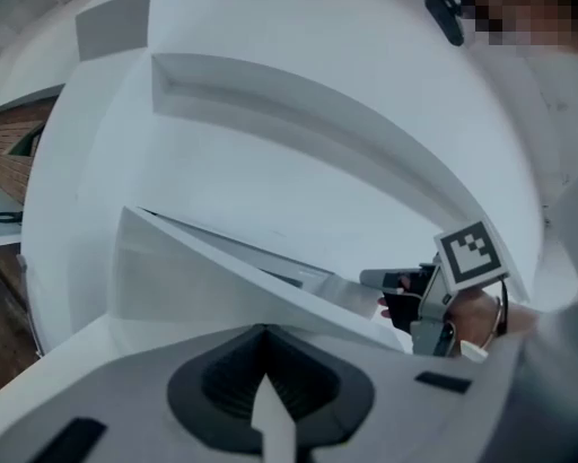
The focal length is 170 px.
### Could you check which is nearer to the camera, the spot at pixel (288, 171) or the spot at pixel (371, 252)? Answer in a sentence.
The nearer one is the spot at pixel (288, 171).

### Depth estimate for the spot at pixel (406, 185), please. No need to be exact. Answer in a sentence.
Its depth is about 670 millimeters.

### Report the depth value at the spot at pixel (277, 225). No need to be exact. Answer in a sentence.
I'd say 559 millimeters.

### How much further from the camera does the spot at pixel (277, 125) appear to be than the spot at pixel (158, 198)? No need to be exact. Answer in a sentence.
That's about 72 millimeters.

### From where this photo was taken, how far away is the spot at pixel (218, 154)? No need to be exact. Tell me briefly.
About 507 millimeters from the camera.

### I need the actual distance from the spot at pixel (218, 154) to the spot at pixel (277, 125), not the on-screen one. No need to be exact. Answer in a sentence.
My estimate is 223 millimeters.

